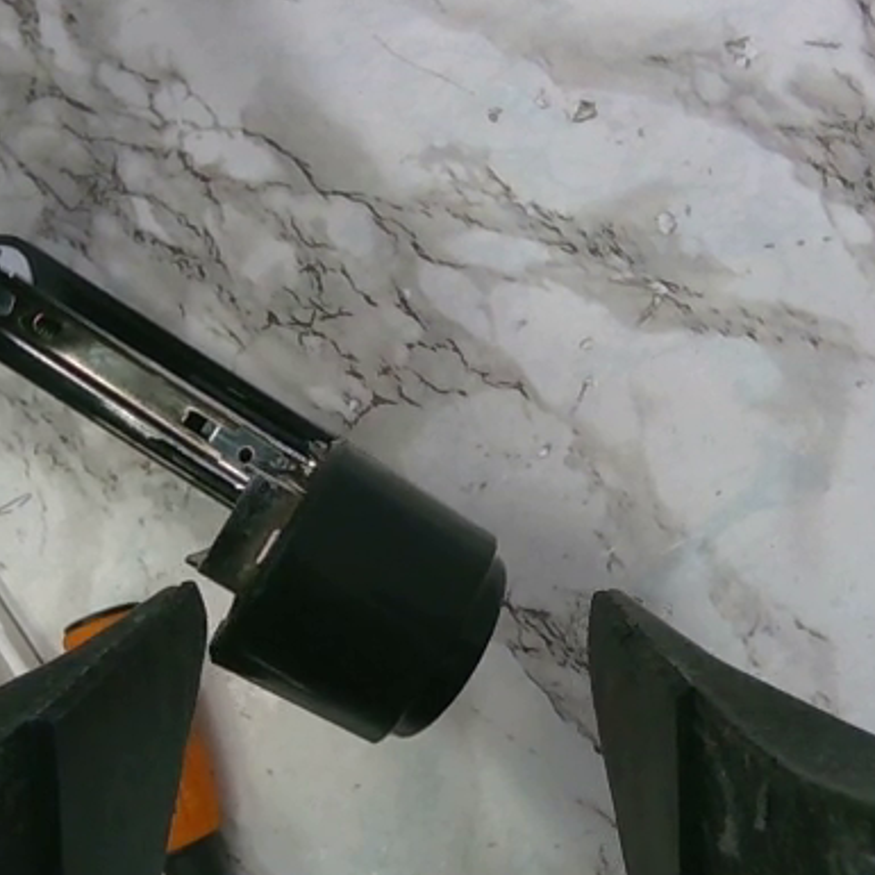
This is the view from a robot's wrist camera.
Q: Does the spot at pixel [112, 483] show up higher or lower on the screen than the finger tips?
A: higher
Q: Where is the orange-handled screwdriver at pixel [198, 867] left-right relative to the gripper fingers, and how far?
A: 5.2 cm left
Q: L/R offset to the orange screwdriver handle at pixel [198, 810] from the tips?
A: 5.2 cm left
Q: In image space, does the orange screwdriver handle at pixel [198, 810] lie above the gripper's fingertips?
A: no
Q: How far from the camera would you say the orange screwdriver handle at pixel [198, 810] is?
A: 22.7 cm
